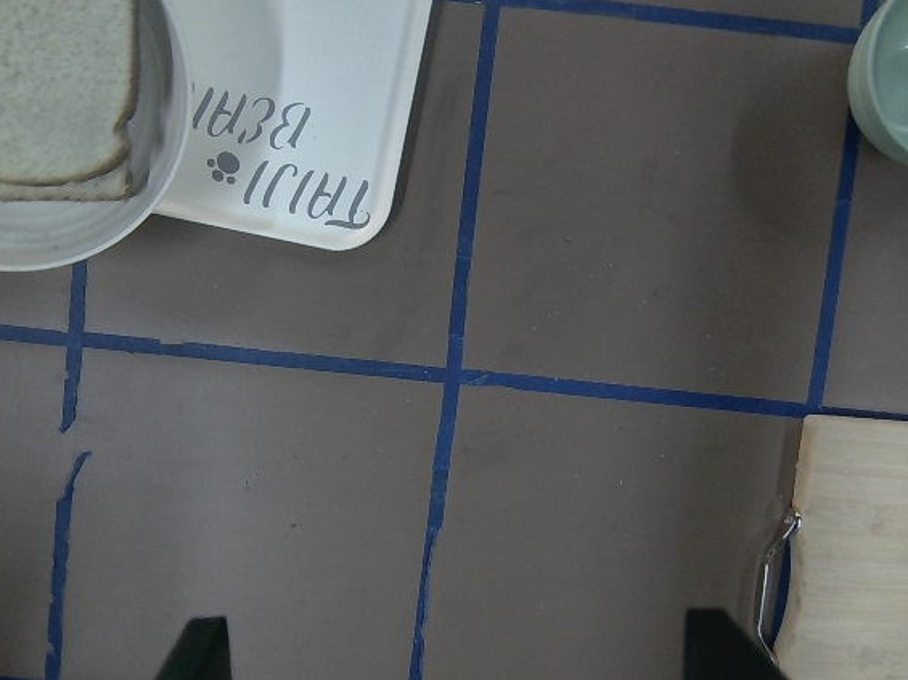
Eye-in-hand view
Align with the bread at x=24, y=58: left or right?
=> Left.
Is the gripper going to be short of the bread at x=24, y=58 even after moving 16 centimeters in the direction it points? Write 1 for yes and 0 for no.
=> 1
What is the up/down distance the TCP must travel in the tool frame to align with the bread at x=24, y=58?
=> Up by 19.6 centimeters.
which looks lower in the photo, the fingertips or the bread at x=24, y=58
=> The fingertips.
